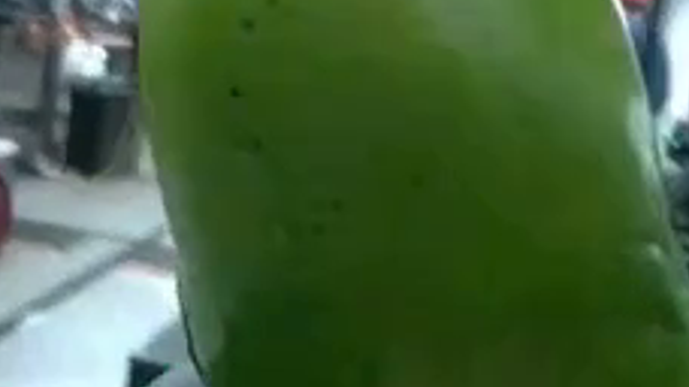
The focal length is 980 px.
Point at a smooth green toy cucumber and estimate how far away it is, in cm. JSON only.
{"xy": [421, 207], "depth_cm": 7.1}
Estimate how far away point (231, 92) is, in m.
0.07
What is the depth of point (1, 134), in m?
5.17
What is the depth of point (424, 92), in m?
0.07
